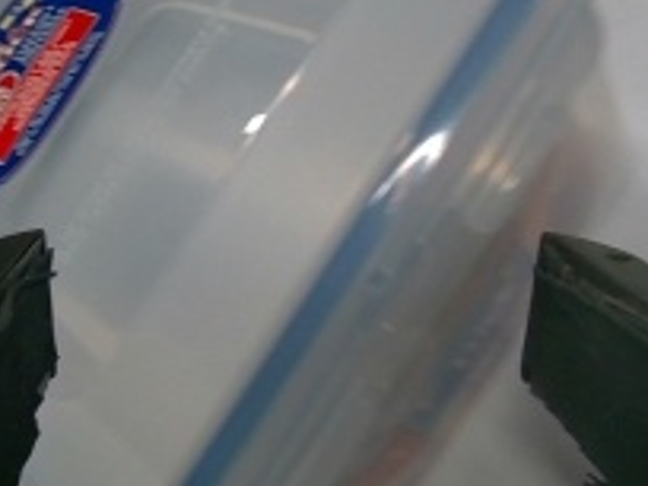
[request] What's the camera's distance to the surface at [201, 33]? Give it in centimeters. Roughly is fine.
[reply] 11 centimeters
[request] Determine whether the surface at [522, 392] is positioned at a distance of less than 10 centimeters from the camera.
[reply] no
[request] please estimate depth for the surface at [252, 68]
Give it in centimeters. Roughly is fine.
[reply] 10 centimeters
